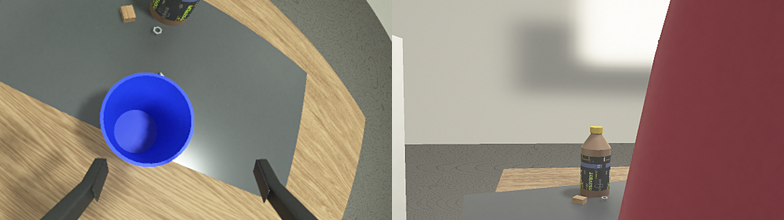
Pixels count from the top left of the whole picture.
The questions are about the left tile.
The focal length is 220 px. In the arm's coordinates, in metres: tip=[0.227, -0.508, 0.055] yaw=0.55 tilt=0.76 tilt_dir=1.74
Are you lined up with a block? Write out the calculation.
Block: at (128, 13)
Where the gripper would land, going straight down: (155, 164)
Offset right in the image ≈ -0.031 m
Offset up in the image ≈ 0.227 m
Image right, in the arm's axes = (cos(yaw), sin(yaw)) = (cos(0.55), sin(0.55)) = (0.853, 0.523)
Image up, in the arm's axes = (-sin(yaw), cos(yaw)) = (-0.523, 0.853)
Move = offset right × image right + offset up × image up = -0.031 × (0.853, 0.523) + 0.227 × (-0.523, 0.853) = (-0.145, 0.177) m
Goal = tip + move = (0.227, -0.508) + (-0.145, 0.177) = (0.082, -0.331) m
Distance to move = √((-0.145)² + 0.177²) = 0.229 m
Lined up (within 0.02 m)? 0.229 ≥ 0.02, so no
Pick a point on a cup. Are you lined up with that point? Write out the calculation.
Cup: at (146, 119)
Where the gripper would land, going straight down: (155, 164)
Offset right in the image ≈ 0.008 m (as if seen from straight overhead; perspective puts the point's pixel left of the landing spot)
Offset up in the image ≈ 0.061 m
Image right, in the arm's axes = (cos(yaw), sin(yaw)) = (cos(0.55), sin(0.55)) = (0.853, 0.523)
Image up, in the arm's axes = (-sin(yaw), cos(yaw)) = (-0.523, 0.853)
Move = offset right × image right + offset up × image up = 0.008 × (0.853, 0.523) + 0.061 × (-0.523, 0.853) = (-0.025, 0.056) m
Goal = tip + move = (0.227, -0.508) + (-0.025, 0.056) = (0.202, -0.452) m
Distance to move = √((-0.025)² + 0.056²) = 0.061 m
Lined up (within 0.02 m)? 0.061 ≥ 0.02, so no
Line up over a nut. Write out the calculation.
Nut: at (157, 29)
Where the gripper would land, going straight down: (155, 164)
Offset right in the image ≈ 0.018 m
Offset up in the image ≈ 0.208 m
Image right, in the arm's axes = (cos(yaw), sin(yaw)) = (cos(0.55), sin(0.55)) = (0.853, 0.523)
Image up, in the arm's axes = (-sin(yaw), cos(yaw)) = (-0.523, 0.853)
Move = offset right × image right + offset up × image up = 0.018 × (0.853, 0.523) + 0.208 × (-0.523, 0.853) = (-0.093, 0.187) m
Goal = tip + move = (0.227, -0.508) + (-0.093, 0.187) = (0.134, -0.321) m
Distance to move = √((-0.093)² + 0.187²) = 0.209 m
Lined up to begin with (within 0.02 m)? 0.209 ≥ 0.02, so no
